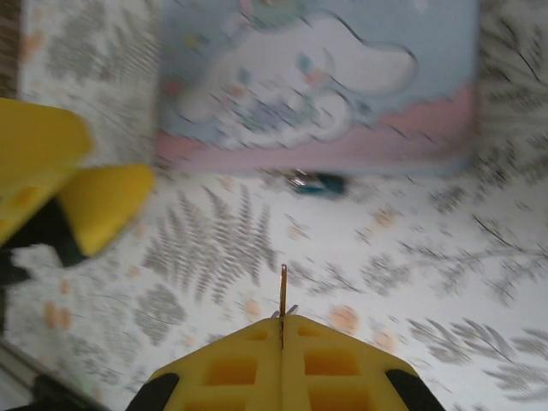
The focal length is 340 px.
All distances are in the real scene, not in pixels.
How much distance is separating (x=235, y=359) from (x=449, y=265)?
149 mm

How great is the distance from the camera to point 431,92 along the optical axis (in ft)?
0.392

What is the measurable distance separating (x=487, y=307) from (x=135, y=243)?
300 mm

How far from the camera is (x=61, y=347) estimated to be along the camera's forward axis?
16.24 inches

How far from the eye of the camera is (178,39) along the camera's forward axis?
0.197 metres

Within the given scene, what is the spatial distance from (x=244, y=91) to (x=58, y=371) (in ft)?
1.452

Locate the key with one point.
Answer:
(282, 290)

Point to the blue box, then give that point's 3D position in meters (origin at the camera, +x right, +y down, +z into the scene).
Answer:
(342, 77), at (0.028, -0.053, 0.139)

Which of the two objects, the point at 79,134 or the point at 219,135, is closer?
the point at 79,134

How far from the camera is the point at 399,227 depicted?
19.6 centimetres

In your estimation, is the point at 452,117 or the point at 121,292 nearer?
the point at 452,117

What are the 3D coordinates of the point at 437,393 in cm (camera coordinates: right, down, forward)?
(8.8, 10.3, 18.1)

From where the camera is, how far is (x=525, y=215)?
16.3cm

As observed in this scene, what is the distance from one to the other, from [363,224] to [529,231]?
84 millimetres

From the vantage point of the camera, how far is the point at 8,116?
9.8cm

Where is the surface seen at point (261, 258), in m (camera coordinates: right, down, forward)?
(-0.011, 0.039, 0.249)

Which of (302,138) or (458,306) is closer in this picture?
(302,138)

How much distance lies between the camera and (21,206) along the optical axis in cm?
10.4

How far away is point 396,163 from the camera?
0.127 m
